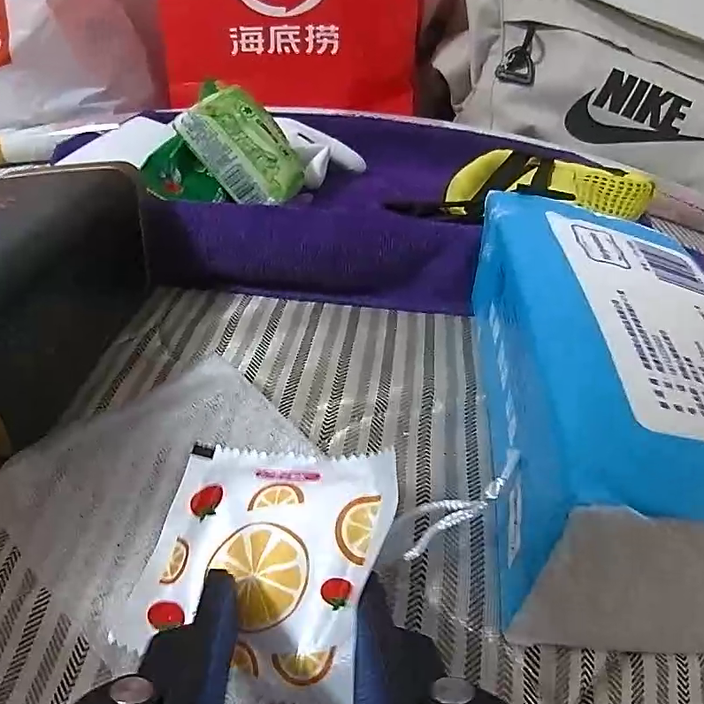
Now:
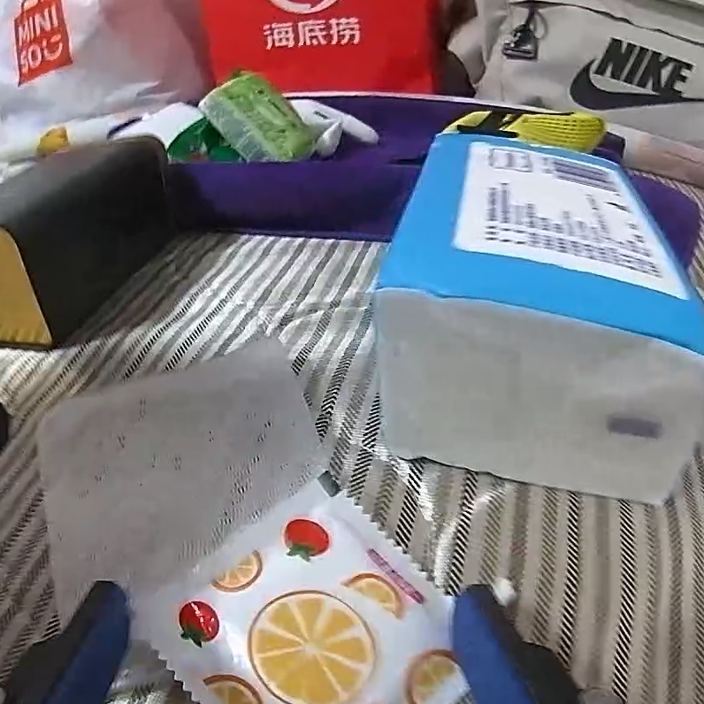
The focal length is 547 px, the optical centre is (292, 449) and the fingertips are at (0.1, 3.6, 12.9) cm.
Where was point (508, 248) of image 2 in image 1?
[686, 423]
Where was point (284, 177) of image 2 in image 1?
[296, 231]
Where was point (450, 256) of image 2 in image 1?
[636, 440]
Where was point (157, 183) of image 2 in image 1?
[135, 229]
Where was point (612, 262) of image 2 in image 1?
out of view
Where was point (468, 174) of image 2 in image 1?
[577, 275]
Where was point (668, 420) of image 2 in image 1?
out of view
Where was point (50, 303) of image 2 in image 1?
[10, 404]
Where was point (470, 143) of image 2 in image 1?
[543, 214]
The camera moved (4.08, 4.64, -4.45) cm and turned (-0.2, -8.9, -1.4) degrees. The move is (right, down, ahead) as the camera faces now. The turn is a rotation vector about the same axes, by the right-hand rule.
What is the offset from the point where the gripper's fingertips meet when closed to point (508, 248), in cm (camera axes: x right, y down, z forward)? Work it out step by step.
Same point in image 1: (686, 423)
Lens distortion: too large to triangulate
Estimated depth ≈ 12.3 cm
Right of the camera ≈ 5.4 cm
Down from the camera ≈ -5.0 cm
From the fingertips = (right, down, depth) - fingertips = (5.4, -5.0, 12.3) - (0.1, 3.6, 12.9) = (5.3, -8.6, -0.6) cm
Between the fingers? no
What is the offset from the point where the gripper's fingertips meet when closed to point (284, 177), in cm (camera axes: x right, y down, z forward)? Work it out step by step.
Same point in image 1: (296, 231)
Lens distortion: significant, but it mostly cancels in the depth
With the camera's turn undone = (296, 231) rotated by (0.2, 8.9, 1.4) degrees = (387, 227)
Shift in x = 387 - 284 = 103 px
Pixels from centre = 387 - 292 = 95 px
Depth = (focal length · move right - pixels from centre · move ahead) / shift = (547 · 4.08 - 95 · (-4.45)) / 103 = (2231.76 - (-422.75)) / 103 = 2654.51 / 103 = 25.8 cm
Right of the camera ≈ -0.4 cm
Down from the camera ≈ -14.1 cm
From the fingertips = (right, down, depth) - fingertips = (-0.4, -14.1, 25.8) - (0.1, 3.6, 12.9) = (-0.5, -17.7, 12.9) cm
Between the fingers? no
